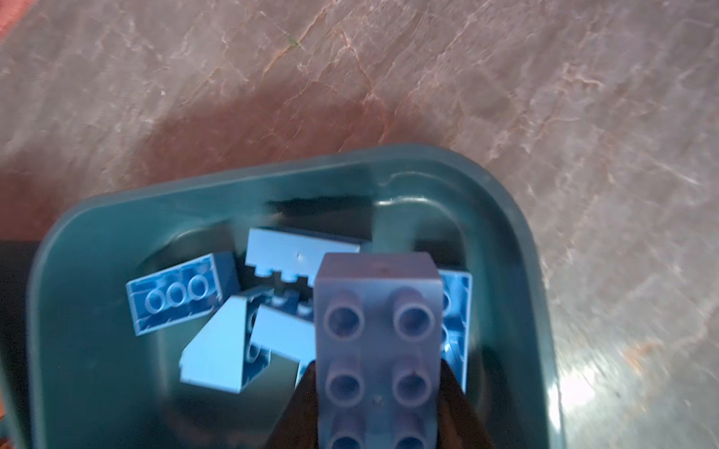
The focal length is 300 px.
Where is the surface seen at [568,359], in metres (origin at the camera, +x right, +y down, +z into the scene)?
(0.114, 0.068, 0.165)

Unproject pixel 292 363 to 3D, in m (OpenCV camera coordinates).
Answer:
(-0.042, 0.082, 0.201)

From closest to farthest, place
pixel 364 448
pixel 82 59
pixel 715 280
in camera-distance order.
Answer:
pixel 364 448, pixel 715 280, pixel 82 59

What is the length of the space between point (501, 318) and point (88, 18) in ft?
1.173

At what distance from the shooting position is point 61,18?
0.247 meters

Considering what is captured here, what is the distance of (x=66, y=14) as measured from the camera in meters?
0.246

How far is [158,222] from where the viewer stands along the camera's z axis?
0.639 feet

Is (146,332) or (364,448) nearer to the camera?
(364,448)

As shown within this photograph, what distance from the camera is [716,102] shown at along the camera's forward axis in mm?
145

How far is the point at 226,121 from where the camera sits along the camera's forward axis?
0.696 feet

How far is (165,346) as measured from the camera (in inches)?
8.63

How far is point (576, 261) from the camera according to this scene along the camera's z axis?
162mm

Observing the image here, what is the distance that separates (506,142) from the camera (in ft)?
0.555

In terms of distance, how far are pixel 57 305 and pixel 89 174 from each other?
0.113 metres

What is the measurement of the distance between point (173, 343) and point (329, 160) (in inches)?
7.09

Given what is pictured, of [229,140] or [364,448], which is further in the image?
[229,140]

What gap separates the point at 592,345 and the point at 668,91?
0.132 metres

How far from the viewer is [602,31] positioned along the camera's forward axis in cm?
15.6

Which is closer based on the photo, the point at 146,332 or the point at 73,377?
the point at 73,377

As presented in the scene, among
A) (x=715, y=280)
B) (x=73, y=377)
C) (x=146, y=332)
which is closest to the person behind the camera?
(x=715, y=280)

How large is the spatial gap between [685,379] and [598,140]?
12.2 centimetres

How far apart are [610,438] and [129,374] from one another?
0.924ft

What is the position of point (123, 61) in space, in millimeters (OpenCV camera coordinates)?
(-179, -116, 232)
